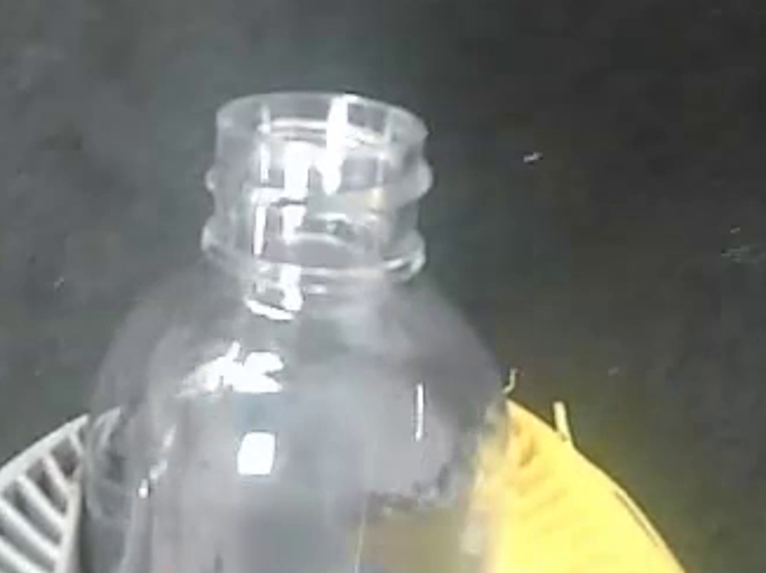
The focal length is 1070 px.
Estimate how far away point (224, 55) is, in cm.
15.8
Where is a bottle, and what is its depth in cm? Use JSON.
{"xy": [294, 447], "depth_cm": 9.9}
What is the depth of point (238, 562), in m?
0.100
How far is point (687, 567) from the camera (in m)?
0.184
